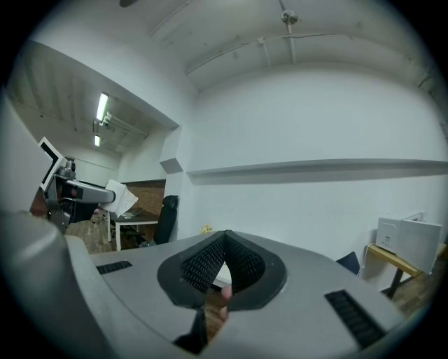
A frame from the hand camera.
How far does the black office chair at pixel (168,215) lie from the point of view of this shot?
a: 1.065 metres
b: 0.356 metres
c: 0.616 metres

a

